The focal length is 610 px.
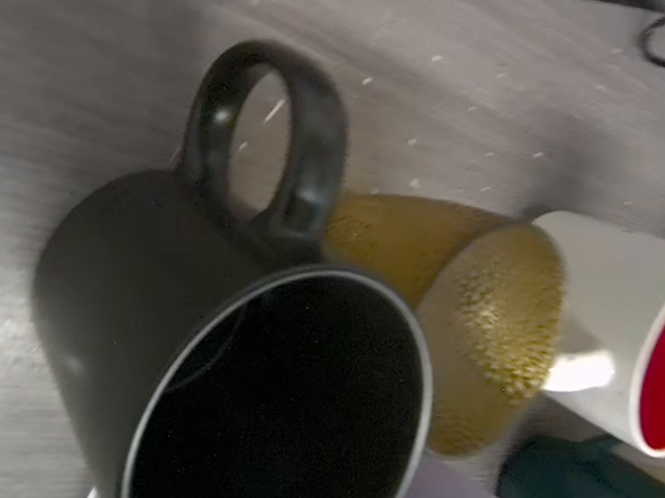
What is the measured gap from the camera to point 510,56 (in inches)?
10.99

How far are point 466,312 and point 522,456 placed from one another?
221mm

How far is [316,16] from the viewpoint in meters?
0.216

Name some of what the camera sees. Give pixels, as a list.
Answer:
- black mug (225, 391)

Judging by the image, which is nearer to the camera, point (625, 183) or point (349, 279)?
point (349, 279)

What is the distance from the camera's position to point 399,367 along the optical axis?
158mm

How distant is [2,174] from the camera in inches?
6.69

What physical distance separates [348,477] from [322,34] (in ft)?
0.458

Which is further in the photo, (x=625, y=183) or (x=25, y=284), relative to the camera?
(x=625, y=183)

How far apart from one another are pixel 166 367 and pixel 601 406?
21.2 centimetres

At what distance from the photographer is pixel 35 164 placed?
0.573 feet

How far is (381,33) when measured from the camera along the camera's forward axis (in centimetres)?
23.5

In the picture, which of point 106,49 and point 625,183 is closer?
point 106,49

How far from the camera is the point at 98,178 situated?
0.614 ft

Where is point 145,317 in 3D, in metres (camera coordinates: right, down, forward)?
(-0.040, 0.013, 0.128)

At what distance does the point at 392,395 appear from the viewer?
165 mm

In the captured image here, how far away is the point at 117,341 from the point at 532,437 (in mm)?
308

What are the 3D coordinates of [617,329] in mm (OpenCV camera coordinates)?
(112, 29, 260)
